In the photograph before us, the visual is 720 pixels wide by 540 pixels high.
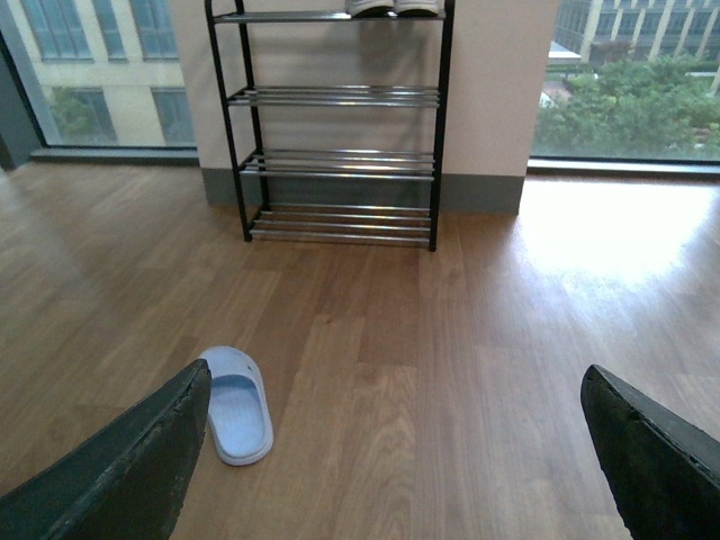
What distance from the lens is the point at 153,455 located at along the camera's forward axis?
7.5 centimetres

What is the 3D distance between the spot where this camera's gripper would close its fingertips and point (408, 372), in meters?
0.73

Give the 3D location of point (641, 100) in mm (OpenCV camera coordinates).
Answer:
(948, -589, 1494)

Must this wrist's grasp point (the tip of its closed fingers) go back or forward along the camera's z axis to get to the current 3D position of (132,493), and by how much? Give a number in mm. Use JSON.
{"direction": "back", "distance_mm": 30}

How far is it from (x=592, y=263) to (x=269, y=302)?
31.95 inches

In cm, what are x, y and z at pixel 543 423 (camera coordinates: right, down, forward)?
(29.4, 23.7, 71.4)

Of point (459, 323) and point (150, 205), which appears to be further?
point (150, 205)

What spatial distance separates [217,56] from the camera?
1066 millimetres

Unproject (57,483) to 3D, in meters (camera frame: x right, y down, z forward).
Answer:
(-0.043, 0.029, 0.063)

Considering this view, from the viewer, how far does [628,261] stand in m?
1.14

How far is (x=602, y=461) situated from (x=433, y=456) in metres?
0.62

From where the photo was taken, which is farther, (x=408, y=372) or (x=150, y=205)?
(x=150, y=205)

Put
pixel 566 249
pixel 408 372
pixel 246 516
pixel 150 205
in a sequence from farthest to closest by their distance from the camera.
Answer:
pixel 150 205
pixel 566 249
pixel 408 372
pixel 246 516

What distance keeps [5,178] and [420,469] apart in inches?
76.46

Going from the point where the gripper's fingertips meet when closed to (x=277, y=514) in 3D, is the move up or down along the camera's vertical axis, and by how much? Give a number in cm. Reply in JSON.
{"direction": "down", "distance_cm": 29.9}

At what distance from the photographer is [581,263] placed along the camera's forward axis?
113.8cm

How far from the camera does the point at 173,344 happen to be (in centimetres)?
88.5

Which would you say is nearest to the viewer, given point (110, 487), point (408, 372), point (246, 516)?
point (110, 487)

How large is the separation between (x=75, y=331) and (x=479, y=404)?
2.680ft

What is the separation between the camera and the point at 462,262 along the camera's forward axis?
3.765 feet

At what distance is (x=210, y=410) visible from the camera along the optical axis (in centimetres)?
71.9

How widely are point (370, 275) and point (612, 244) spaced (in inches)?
26.69

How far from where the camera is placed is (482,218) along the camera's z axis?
1371mm

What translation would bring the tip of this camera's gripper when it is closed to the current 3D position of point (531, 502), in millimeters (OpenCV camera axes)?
(225, 286, 503)

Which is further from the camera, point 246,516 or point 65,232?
point 65,232

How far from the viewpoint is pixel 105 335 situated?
2.992ft

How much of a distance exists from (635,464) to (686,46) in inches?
71.41
